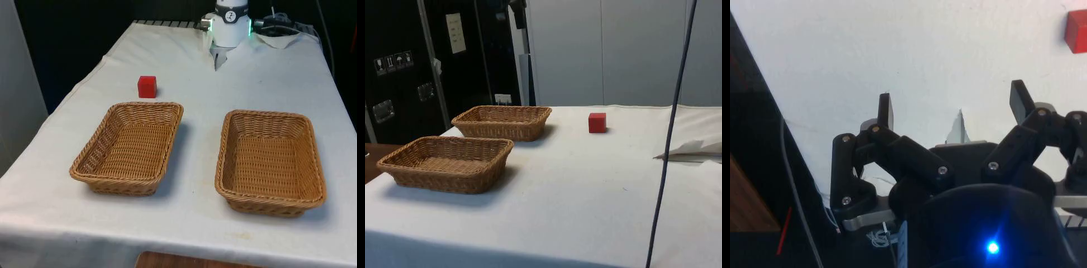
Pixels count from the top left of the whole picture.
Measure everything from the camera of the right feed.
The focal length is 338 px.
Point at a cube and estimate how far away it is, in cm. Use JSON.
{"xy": [1076, 31], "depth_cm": 52.3}
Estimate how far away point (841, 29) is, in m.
0.577
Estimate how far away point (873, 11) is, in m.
0.551
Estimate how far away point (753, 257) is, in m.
1.139
